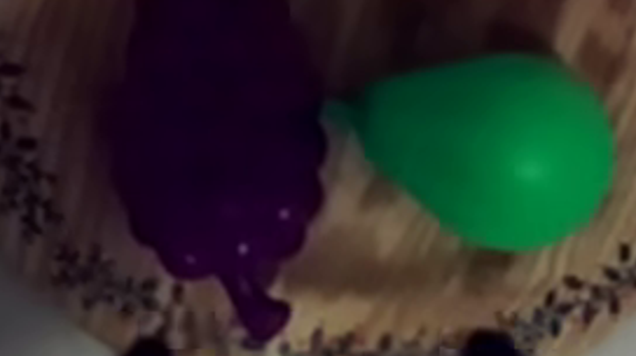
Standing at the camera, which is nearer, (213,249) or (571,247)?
(213,249)

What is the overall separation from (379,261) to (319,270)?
0.83 inches

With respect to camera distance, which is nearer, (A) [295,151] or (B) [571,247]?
(A) [295,151]

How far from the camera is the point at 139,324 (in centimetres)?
29.9

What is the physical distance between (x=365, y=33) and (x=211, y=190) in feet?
0.260

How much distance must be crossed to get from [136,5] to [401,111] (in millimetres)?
90

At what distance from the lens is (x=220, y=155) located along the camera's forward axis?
0.830 feet

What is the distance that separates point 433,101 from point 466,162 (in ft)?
0.066

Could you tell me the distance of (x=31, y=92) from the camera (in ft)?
0.917

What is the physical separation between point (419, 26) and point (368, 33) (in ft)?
0.057

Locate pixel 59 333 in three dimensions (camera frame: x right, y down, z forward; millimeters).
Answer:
(-91, 55, 308)

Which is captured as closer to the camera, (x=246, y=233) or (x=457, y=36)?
(x=246, y=233)

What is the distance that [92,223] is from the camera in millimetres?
291

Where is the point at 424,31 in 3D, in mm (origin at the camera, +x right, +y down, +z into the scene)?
(35, -48, 298)

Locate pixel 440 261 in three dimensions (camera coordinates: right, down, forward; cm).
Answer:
(4.2, 2.9, 31.2)

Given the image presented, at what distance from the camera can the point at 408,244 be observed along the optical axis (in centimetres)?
31.0

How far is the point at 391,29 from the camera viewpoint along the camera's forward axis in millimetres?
296

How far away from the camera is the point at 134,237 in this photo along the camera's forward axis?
26.9cm

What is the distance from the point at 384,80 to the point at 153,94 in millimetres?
71

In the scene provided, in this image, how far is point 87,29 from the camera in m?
0.280

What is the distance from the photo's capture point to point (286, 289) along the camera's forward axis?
30.6 cm
